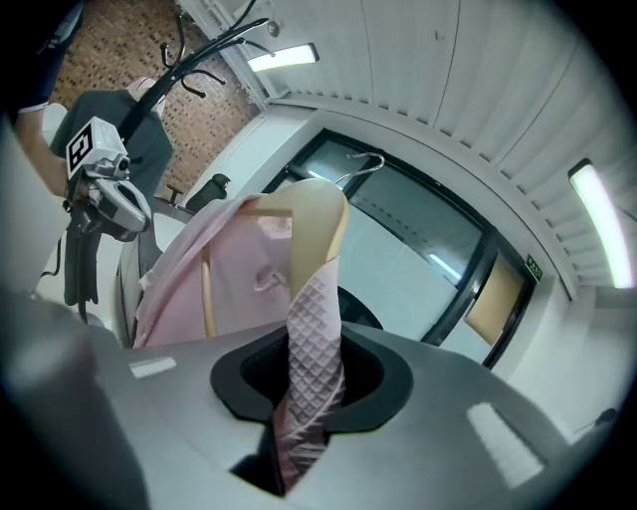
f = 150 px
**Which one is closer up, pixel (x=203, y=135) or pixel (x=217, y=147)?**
Pixel (x=203, y=135).

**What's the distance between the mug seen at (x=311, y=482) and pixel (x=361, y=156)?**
Not visible.

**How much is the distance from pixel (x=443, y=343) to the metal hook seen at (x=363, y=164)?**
2.13 metres.

